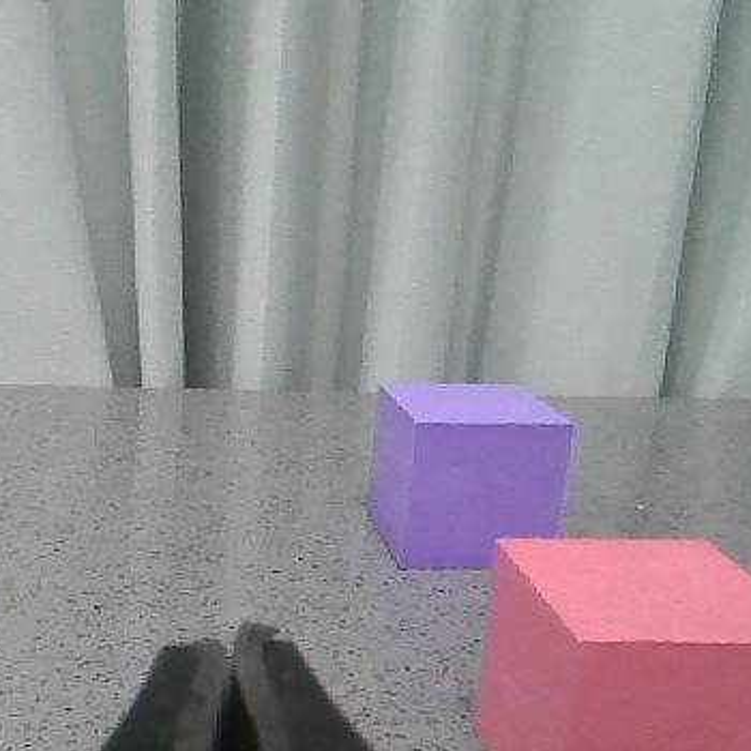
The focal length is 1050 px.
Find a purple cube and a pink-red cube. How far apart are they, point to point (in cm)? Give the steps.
Purple cube: pixel (468, 455), depth ≈ 39.5 cm
Pink-red cube: pixel (649, 702), depth ≈ 23.8 cm
Offset across the image ≈ 5.7 cm
Depth offset = 39.5 − 23.8 = 15.7 cm
Distance = √(offset across the image² + depth offset²) = √(5.7² + 15.7²) = 16.7 cm
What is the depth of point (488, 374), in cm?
71.0
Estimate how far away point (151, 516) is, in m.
0.451
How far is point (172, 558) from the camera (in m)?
0.410
